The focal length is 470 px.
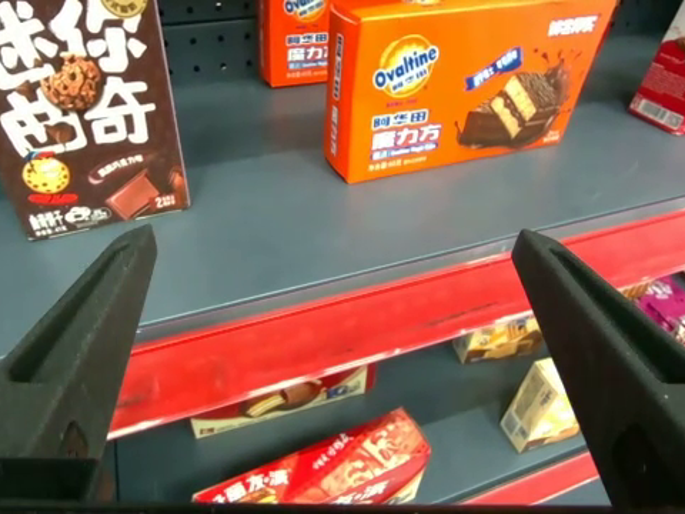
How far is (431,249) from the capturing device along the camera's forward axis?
26.6cm

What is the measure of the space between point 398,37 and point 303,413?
53.0 cm

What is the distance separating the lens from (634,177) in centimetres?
34.6

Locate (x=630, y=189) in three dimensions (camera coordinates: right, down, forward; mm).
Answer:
(196, -47, 333)

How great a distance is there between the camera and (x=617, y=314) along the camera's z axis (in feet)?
0.306

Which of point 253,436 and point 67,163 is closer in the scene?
point 67,163

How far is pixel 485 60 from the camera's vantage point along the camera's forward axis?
0.981ft

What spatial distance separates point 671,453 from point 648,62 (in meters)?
0.632

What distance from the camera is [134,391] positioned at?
20.9 cm

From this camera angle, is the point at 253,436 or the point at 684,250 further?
the point at 253,436

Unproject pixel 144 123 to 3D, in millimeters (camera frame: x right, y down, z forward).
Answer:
(-106, -71, 240)

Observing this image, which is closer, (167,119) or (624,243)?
(167,119)

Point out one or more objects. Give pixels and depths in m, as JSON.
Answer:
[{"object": "orange box", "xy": [478, 86], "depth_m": 0.309}, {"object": "brown biscuit box", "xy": [57, 114], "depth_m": 0.217}]

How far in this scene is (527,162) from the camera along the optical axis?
0.353 m

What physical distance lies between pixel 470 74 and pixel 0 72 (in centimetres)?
25.9

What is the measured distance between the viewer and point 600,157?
1.204ft

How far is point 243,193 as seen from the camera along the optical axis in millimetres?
300

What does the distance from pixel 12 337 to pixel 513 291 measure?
0.261 meters
